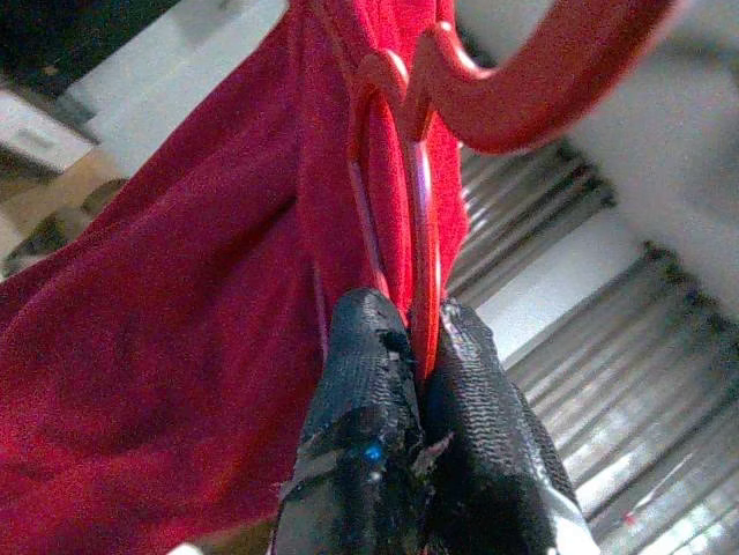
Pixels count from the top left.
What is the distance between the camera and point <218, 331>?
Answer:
~15.4 centimetres
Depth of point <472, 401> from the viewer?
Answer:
~6.2 centimetres
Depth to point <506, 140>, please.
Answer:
~5.3 centimetres
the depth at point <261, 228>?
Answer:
~15.4 centimetres
